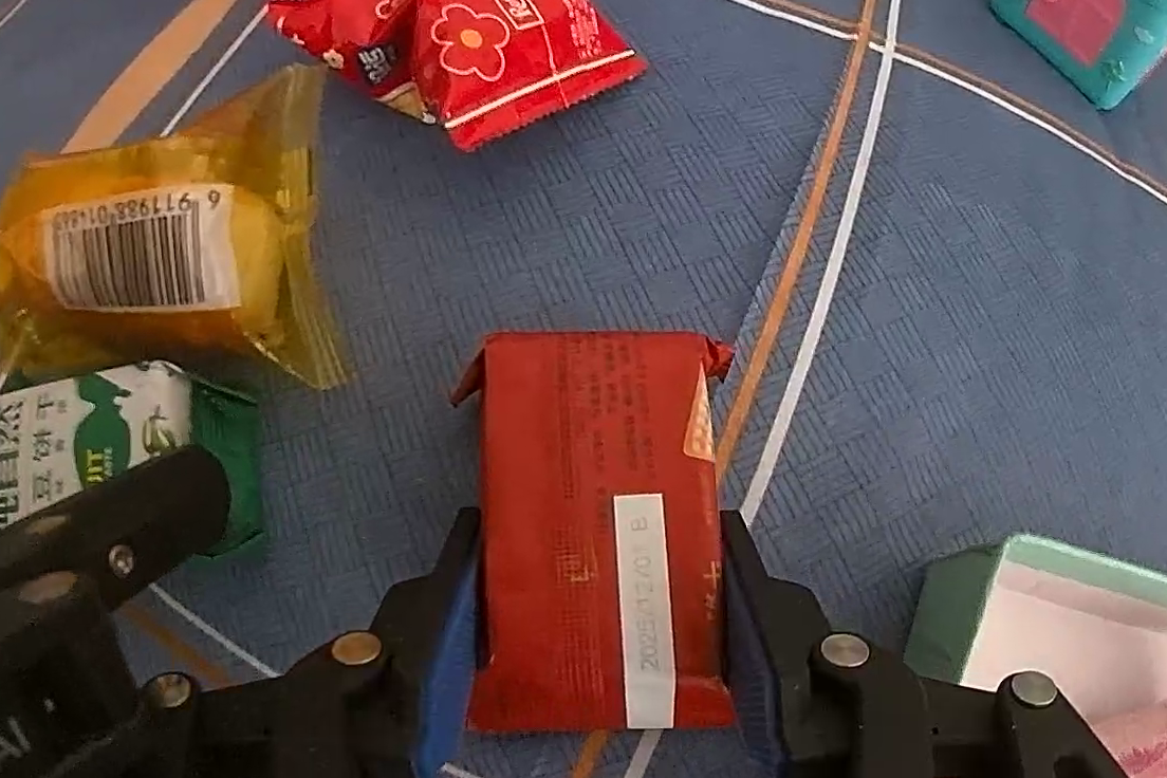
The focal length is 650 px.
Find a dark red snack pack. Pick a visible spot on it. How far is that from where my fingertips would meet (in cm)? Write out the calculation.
Where the fingertips would meet: at (597, 535), depth ≈ 12.9 cm
Dark red snack pack: at (591, 457), depth ≈ 10.6 cm
Forward = object depth - fingertip depth = 10.6 - 12.9 = -2.3 cm
Right of the fingertips ≈ -0.1 cm
Down from the fingertips ≈ -2.0 cm
Total distance = sqrt(forward^2 + right^2 + down^2) = sqrt((-2.3)^2 + (-0.1)^2 + (-2.0)^2) = 3.0 cm
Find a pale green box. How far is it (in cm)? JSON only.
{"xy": [949, 614], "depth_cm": 10.1}
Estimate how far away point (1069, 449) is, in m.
0.130
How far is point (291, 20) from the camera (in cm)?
13.9
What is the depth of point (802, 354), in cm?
13.9
